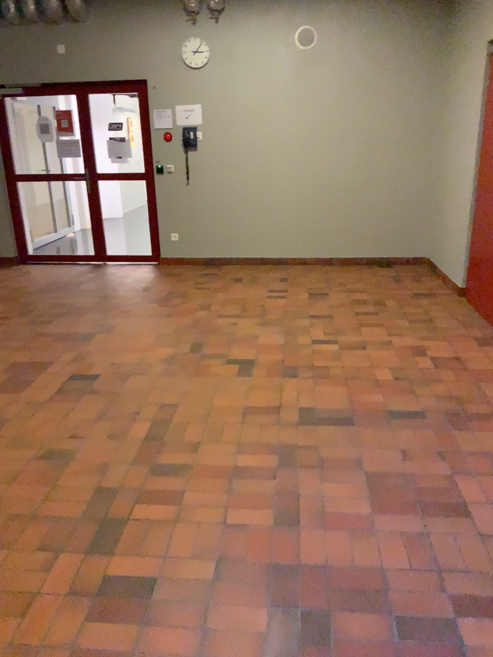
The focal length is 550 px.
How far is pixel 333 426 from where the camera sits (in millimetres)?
2963

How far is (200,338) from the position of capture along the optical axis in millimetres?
4262

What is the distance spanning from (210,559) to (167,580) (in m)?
0.18

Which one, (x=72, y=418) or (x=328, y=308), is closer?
(x=72, y=418)

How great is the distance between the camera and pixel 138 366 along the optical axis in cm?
376

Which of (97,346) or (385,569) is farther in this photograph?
(97,346)

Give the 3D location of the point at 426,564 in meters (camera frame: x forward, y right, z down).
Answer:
(2.00, 0.66, 0.89)

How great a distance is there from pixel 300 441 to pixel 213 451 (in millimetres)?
456

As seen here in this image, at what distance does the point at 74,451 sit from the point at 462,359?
2.61 metres

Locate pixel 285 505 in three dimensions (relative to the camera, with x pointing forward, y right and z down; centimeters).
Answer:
(233, 17, 79)

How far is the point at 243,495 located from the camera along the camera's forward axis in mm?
2404

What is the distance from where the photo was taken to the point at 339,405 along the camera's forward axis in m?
3.19

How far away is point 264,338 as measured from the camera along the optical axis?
4230 mm

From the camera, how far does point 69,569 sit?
6.56ft

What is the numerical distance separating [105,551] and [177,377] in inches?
62.4

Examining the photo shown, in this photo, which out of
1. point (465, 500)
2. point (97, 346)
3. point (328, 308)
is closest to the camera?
point (465, 500)

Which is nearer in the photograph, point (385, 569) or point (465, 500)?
point (385, 569)

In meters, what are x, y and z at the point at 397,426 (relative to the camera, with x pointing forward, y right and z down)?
(2.94, 0.82, 0.57)

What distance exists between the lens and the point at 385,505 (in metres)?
2.32

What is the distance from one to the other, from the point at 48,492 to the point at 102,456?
0.33 metres

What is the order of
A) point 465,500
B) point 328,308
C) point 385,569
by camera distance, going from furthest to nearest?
point 328,308 → point 465,500 → point 385,569

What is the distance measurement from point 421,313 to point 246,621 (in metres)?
3.47

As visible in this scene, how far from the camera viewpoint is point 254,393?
3357 millimetres
